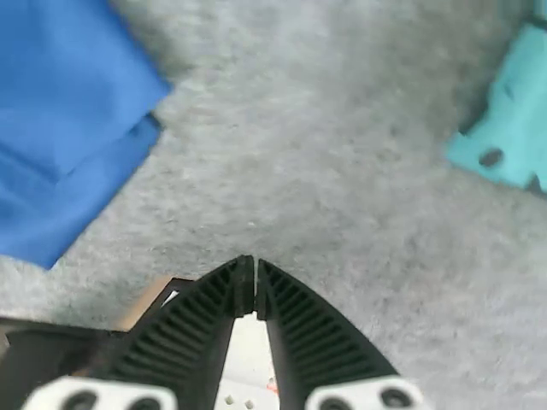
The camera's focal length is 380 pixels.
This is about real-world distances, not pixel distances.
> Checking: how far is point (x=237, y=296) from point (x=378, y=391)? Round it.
around 6 centimetres
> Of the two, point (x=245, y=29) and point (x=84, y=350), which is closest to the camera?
point (x=245, y=29)
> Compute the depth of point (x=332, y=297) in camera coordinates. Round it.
around 23 centimetres
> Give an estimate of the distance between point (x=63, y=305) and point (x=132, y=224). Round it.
around 8 centimetres
